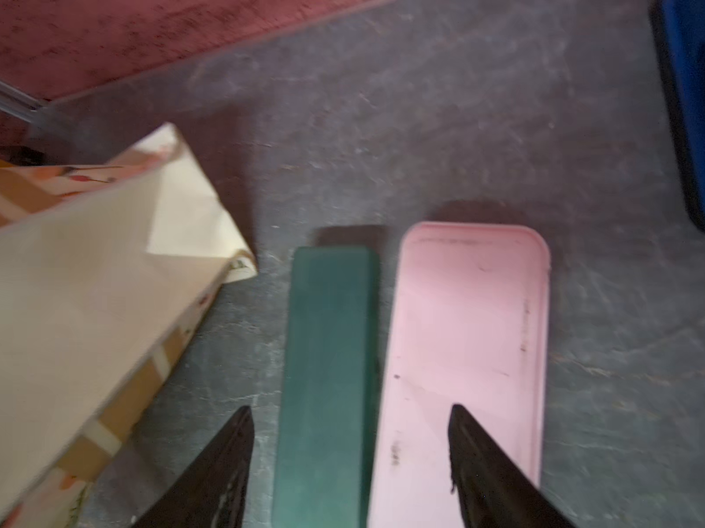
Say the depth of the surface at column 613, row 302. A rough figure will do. 0.19 m
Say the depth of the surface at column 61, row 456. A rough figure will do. 0.17 m
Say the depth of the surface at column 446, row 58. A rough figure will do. 0.25 m
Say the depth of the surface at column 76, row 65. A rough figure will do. 0.46 m
